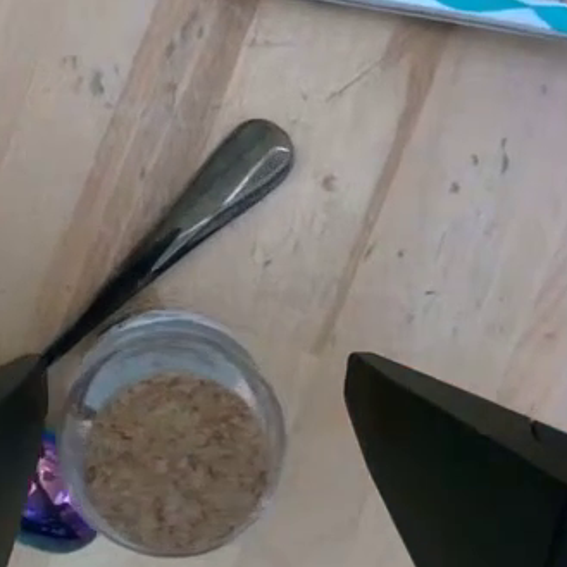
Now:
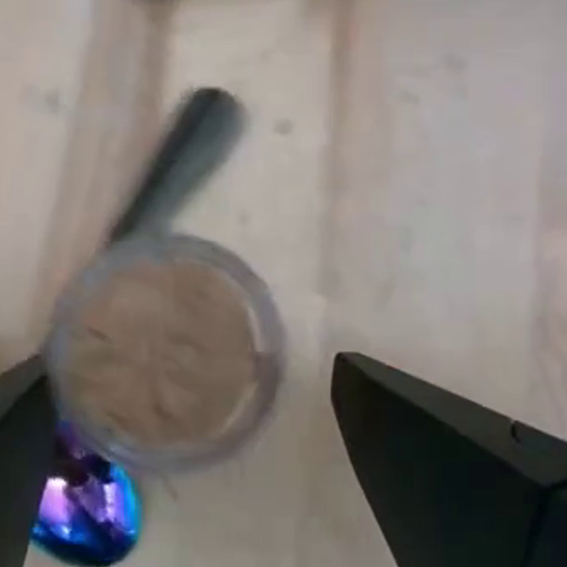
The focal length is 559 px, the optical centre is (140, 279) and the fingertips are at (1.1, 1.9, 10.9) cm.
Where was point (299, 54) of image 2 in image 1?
[366, 106]
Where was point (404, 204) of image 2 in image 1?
[417, 286]
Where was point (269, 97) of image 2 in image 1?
[323, 145]
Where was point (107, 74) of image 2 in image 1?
[161, 72]
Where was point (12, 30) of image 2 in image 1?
out of view
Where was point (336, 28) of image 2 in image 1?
[412, 88]
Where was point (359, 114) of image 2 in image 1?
[402, 188]
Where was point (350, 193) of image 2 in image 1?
[371, 264]
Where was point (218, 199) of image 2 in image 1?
[245, 236]
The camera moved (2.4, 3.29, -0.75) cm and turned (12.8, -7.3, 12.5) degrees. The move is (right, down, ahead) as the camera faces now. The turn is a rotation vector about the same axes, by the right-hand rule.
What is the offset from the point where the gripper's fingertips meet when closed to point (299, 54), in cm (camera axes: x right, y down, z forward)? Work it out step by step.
In image 1: (366, 106)
Lens distortion: small
With the camera's turn undone = (366, 106) rotated by (-12.8, 7.3, -12.5) degrees = (408, 177)
Disparity in y = 177 − 54 = 123 px
Pixels from centre = 177 − 279 = -102 px
Depth = (focal length × move down − pixels from centre × move ahead) / disparity = (559 × 3.29 − (-102) × (-0.75)) / 123 = (1839.11 − 76.5) / 123 = 1762.61 / 123 = 14.3 cm
Right of the camera = (x − centre x) × depth / focal length = (299 − 140) × 14.3 / 559 = 4.1 cm
Down from the camera = (y − centre y) × depth / focal length = (54 − 279) × 14.3 / 559 = -5.8 cm
Offset = (right, down, depth) − fingertips = (4.1, -5.8, 14.3) − (1.1, 1.9, 10.9) = (3.0, -7.7, 3.4) cm
Would closing now pinch that exact spot? no
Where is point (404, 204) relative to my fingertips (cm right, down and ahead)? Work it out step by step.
In image 1: (417, 286)
Lens distortion: small
With the camera's turn undone = (417, 286) rotated by (-12.8, 7.3, -12.5) degrees = (526, 343)
Disparity in y = 343 − 204 = 139 px
Pixels from centre = 343 − 279 = 64 px
Depth = (focal length × move down − pixels from centre × move ahead) / disparity = (559 × 3.29 − 64 × (-0.75)) / 139 = (1839.11 − (-48)) / 139 = 1887.11 / 139 = 13.6 cm
Right of the camera = (x − centre x) × depth / focal length = (404 − 140) × 13.6 / 559 = 6.4 cm
Down from the camera = (y − centre y) × depth / focal length = (204 − 279) × 13.6 / 559 = -1.8 cm
Offset = (right, down, depth) − fingertips = (6.4, -1.8, 13.6) − (1.1, 1.9, 10.9) = (5.3, -3.7, 2.7) cm
Would closing now pinch that exact spot? no
